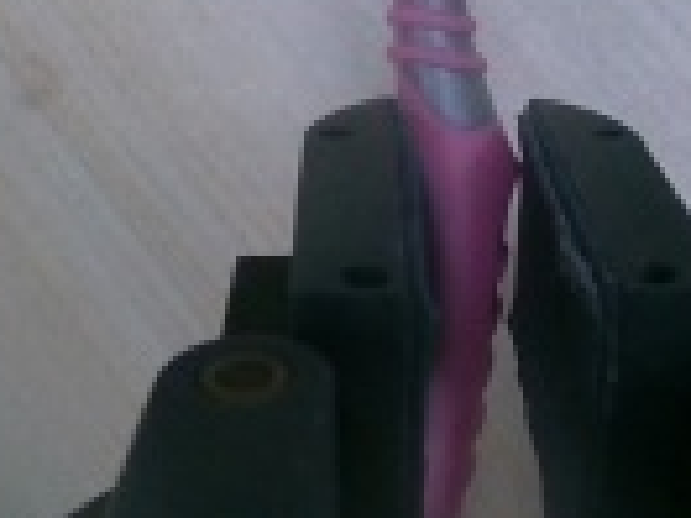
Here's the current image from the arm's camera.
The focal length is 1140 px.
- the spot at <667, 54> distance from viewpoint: 12.9 cm
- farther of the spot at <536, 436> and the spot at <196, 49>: the spot at <196, 49>
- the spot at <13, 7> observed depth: 13.6 cm
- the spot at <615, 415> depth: 7.9 cm
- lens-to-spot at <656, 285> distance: 7.6 cm
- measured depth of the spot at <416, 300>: 8.2 cm
